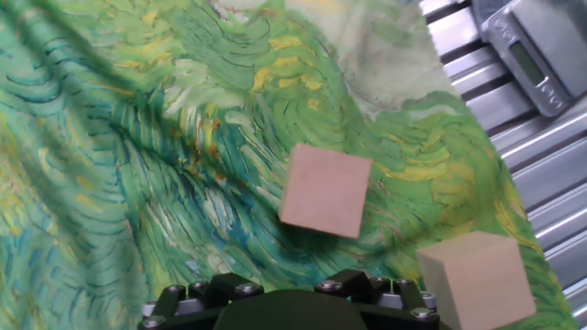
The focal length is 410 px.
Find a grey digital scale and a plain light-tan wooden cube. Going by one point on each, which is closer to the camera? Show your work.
Grey digital scale: pixel (510, 42), depth ≈ 36.8 cm
Plain light-tan wooden cube: pixel (323, 201), depth ≈ 30.0 cm
Compare the depths: 30.0 < 36.8
Answer: plain light-tan wooden cube
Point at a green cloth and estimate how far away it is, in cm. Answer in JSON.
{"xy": [166, 93], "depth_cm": 34.9}
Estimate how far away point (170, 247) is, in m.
0.344
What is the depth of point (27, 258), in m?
0.331
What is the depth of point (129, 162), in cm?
34.3
